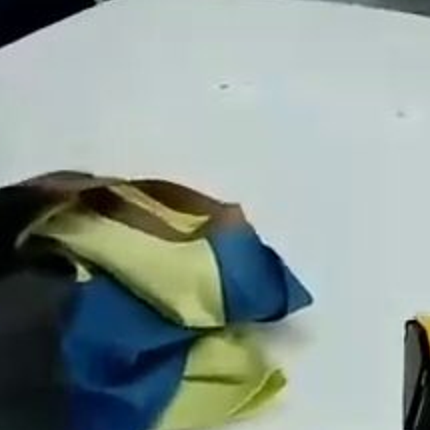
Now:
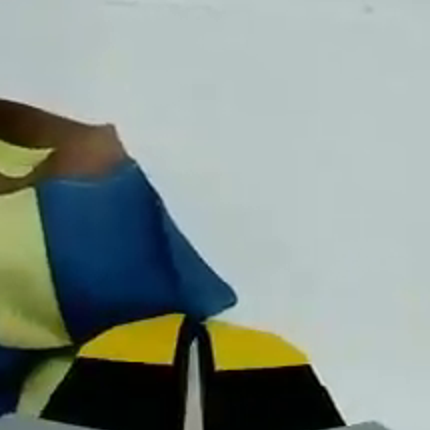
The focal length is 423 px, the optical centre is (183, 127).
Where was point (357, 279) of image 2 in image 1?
[375, 299]
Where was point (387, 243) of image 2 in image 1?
[394, 280]
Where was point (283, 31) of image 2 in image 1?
[336, 132]
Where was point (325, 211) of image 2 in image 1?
[359, 260]
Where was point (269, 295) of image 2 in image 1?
[326, 304]
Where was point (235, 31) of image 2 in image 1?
[301, 130]
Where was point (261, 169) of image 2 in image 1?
[321, 233]
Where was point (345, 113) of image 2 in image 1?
[375, 199]
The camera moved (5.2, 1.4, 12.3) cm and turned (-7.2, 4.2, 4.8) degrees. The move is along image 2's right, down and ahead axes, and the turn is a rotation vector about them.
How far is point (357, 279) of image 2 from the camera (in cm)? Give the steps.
Match in image 1: (375, 299)
Lens distortion: too large to triangulate
Depth ~ 14.8 cm
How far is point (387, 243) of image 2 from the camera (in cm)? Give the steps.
Match in image 1: (394, 280)
Lens distortion: too large to triangulate
Depth ~ 16.0 cm
